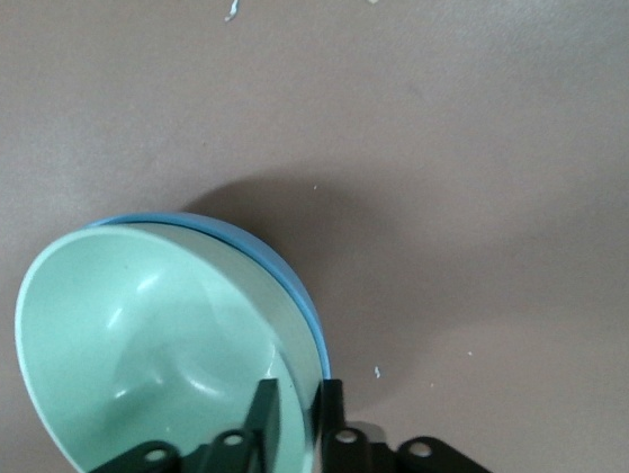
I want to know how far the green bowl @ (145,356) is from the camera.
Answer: 0.215 metres
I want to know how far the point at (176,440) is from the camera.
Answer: 0.204 metres
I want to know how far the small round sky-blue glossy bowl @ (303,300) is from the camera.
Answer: 0.165 metres
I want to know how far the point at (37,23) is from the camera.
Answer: 0.203 metres
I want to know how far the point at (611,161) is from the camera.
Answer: 0.181 metres
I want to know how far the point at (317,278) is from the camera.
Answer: 0.216 metres
